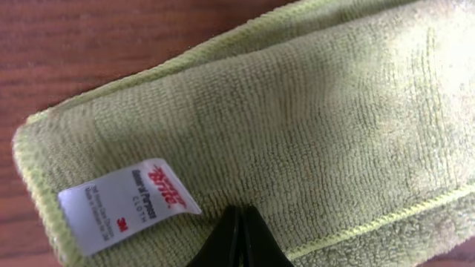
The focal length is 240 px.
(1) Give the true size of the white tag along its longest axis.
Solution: 41 mm.
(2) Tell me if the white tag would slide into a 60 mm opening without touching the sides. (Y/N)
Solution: Y.
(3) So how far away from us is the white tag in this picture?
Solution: 85 mm.
